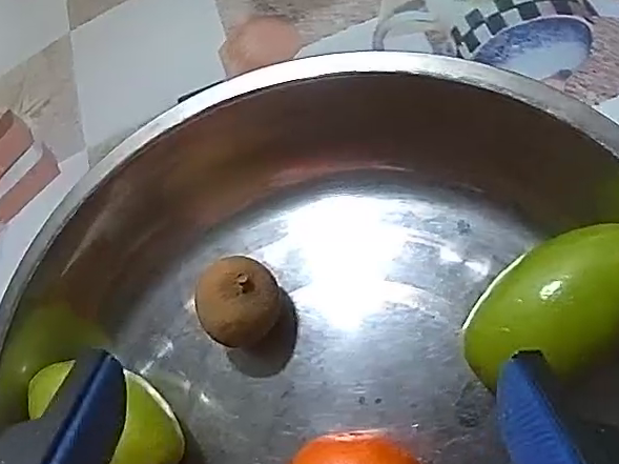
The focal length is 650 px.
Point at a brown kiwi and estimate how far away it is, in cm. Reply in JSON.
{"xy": [236, 298], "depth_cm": 18.2}
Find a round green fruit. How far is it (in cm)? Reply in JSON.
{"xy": [575, 298], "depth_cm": 14.3}
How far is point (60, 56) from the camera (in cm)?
26.5
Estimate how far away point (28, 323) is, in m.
0.19
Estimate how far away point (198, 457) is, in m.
0.19
